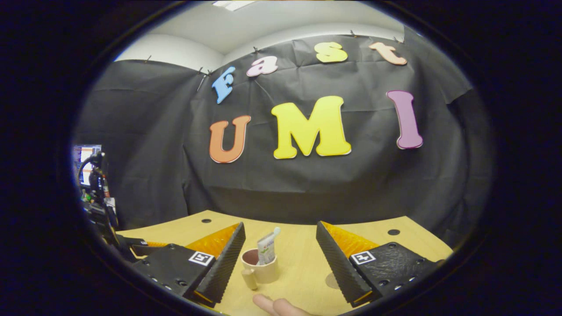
> Need depth of the surface at [253, 149] from the camera.
Maybe 28.6 inches.
> Range to the surface at [254, 257]?
Around 10.4 inches.
> What is the distance between the camera and the surface at [344, 205]?
20.9 inches, roughly.
